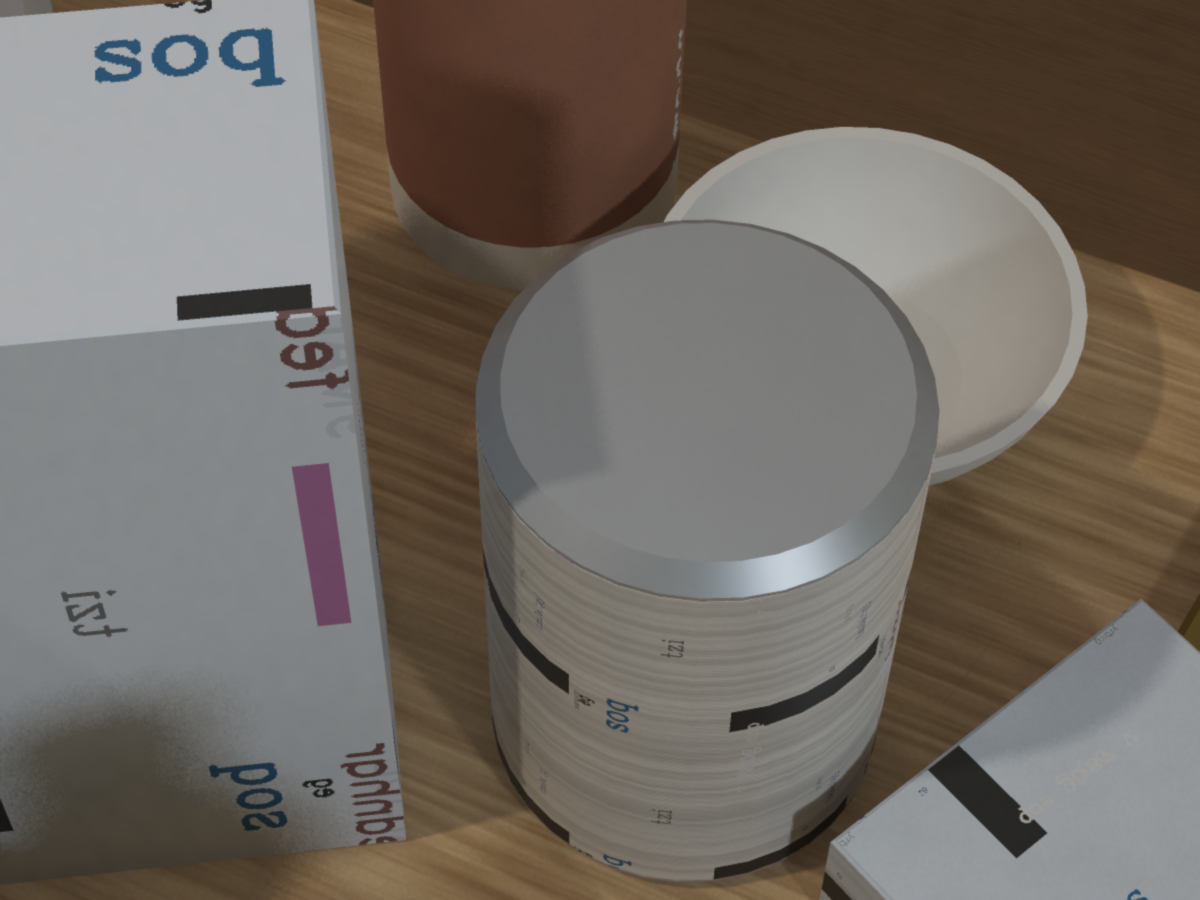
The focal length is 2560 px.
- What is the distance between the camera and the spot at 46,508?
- 37.4 cm
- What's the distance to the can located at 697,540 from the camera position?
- 38.8 cm
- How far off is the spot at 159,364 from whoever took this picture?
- 34.9 cm
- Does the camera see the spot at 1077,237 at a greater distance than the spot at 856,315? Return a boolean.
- true
